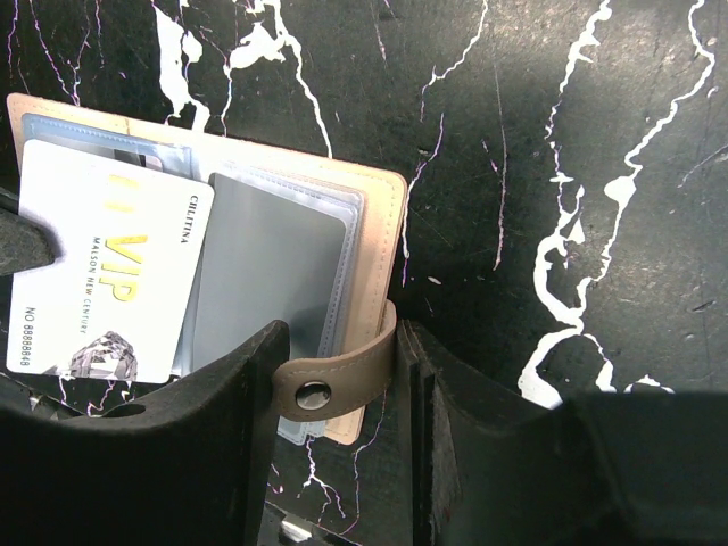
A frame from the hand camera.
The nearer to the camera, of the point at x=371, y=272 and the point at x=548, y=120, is the point at x=548, y=120.
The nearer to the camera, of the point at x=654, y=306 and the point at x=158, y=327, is the point at x=654, y=306.
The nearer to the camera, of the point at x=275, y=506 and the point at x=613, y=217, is the point at x=613, y=217.
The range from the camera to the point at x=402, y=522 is 185 mm.
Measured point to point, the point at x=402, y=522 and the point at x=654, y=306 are 130 mm apart.
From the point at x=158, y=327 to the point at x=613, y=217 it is 156 mm.
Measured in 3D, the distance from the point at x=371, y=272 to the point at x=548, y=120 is 67 mm.
